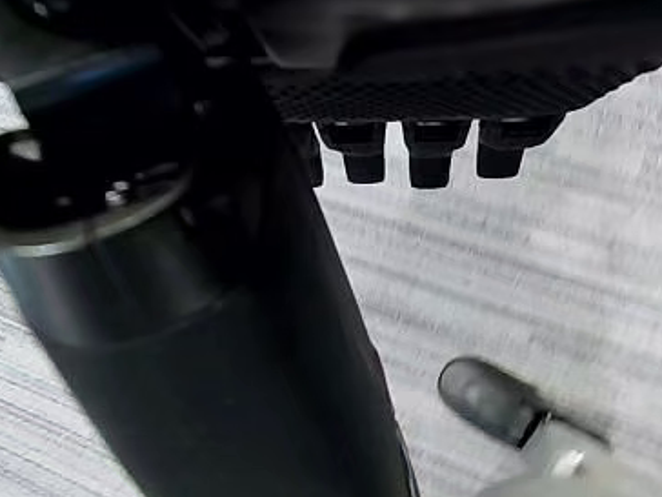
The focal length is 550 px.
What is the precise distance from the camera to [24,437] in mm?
805

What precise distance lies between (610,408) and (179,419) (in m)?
0.597

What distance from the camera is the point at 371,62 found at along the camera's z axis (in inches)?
2.65

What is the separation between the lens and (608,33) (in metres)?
0.061

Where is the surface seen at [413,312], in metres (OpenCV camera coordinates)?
(0.098, 0.075, 0.633)

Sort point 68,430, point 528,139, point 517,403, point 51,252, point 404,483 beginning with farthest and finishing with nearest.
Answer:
point 68,430 → point 517,403 → point 528,139 → point 404,483 → point 51,252

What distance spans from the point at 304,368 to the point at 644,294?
596 mm

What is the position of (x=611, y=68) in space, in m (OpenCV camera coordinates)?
(0.036, -0.023, 0.069)

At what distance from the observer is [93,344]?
6.0 cm

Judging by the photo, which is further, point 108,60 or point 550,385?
point 550,385

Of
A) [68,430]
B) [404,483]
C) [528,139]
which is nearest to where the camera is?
[404,483]

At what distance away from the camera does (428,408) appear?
611mm

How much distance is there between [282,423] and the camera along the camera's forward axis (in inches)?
2.65

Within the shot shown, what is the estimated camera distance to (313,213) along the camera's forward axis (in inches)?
2.80

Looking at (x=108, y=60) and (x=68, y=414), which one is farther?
(x=68, y=414)

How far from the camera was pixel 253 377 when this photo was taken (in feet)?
0.210

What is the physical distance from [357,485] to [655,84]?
0.660 meters

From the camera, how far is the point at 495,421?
1.878 ft

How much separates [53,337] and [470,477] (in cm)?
60.7

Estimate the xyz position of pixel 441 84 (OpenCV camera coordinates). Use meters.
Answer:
(0.015, -0.022, 0.075)

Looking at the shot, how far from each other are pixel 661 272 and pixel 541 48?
0.593 metres

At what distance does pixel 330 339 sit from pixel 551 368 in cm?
57.0
